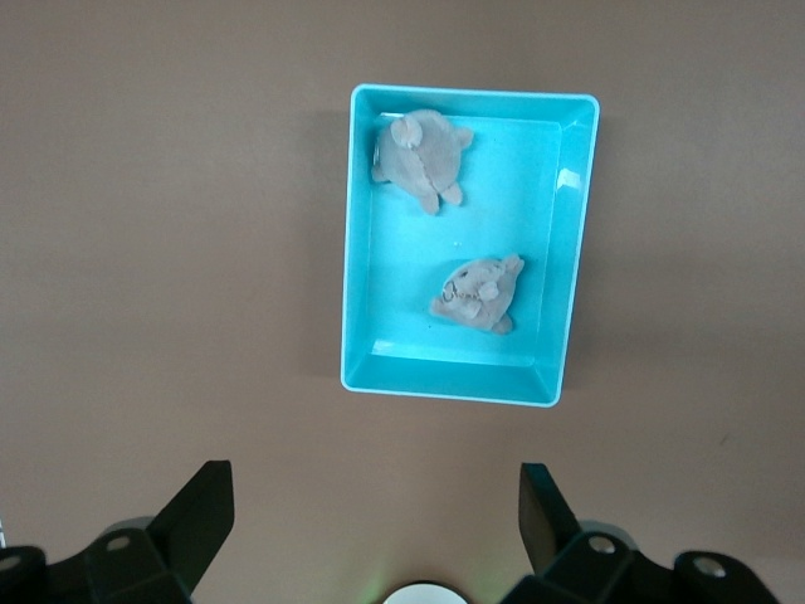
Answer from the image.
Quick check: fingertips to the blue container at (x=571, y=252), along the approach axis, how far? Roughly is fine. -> 36 centimeters
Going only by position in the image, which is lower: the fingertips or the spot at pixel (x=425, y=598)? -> the spot at pixel (x=425, y=598)
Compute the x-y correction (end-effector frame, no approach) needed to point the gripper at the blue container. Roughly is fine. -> 18 centimeters to the right, 9 centimeters up
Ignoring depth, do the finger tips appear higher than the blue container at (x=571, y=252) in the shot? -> no
